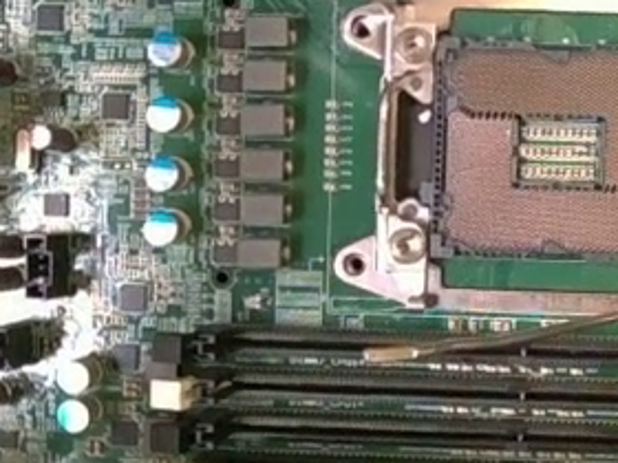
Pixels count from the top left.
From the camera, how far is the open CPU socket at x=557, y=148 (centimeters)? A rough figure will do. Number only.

20

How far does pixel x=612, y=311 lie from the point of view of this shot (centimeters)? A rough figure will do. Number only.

20

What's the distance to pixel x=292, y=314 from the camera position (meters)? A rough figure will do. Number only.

0.21

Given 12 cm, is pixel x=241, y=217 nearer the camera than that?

no

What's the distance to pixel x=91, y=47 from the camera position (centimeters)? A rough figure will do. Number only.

22

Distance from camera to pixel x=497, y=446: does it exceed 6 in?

yes

